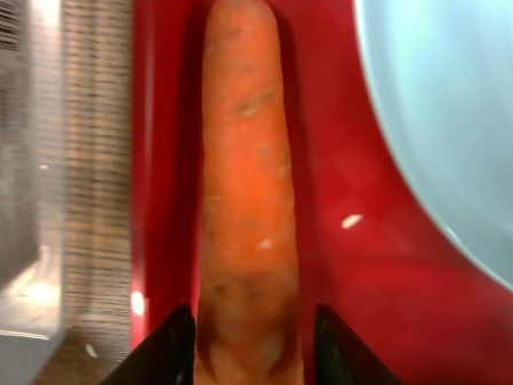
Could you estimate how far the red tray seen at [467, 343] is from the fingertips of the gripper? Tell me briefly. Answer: Around 77 mm, I'd say.
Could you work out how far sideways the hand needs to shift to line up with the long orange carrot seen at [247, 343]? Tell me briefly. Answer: Maybe 1 mm left.
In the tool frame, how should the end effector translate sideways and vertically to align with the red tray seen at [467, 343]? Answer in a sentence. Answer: Go 71 mm right and 26 mm down.
